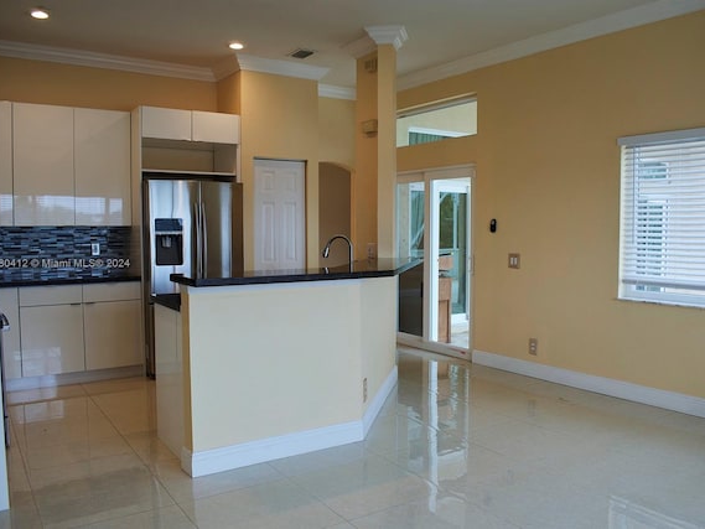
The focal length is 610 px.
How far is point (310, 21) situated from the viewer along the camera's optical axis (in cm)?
487

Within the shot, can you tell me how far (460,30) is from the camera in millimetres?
5080

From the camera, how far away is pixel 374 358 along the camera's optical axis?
4404 mm

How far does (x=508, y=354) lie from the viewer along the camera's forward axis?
5.75 m

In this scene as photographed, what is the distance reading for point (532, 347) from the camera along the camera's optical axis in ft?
18.1

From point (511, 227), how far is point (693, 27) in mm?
2159

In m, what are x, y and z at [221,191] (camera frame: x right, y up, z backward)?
(-1.26, 0.70, -5.86)

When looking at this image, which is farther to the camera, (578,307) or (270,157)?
(270,157)

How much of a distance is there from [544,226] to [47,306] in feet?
14.3

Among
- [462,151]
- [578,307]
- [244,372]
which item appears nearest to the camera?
[244,372]

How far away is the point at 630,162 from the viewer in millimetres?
4707

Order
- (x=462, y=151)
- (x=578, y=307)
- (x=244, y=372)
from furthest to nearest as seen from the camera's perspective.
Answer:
(x=462, y=151)
(x=578, y=307)
(x=244, y=372)

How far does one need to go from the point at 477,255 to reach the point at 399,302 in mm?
1405

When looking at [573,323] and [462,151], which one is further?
[462,151]

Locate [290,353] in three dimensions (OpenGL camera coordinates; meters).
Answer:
(-0.37, -0.53, -3.59)

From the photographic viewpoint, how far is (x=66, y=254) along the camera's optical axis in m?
5.78

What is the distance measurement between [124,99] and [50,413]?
3152mm

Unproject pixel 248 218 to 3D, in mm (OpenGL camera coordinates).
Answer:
(-1054, 465, -6170)

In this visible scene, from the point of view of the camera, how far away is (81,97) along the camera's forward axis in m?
5.88

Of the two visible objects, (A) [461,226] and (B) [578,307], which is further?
(A) [461,226]

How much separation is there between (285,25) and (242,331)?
2808 mm

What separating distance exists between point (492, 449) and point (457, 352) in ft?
8.72

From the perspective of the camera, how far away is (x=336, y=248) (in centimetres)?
863
